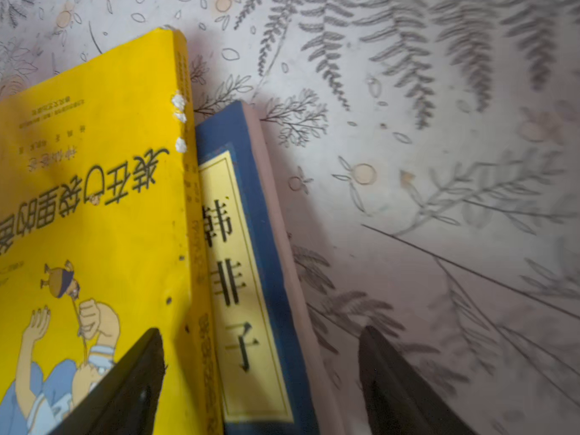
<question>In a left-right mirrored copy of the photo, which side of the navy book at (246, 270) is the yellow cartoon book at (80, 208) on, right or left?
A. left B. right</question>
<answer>B</answer>
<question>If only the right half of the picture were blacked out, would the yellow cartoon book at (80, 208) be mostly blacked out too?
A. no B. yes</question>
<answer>A</answer>
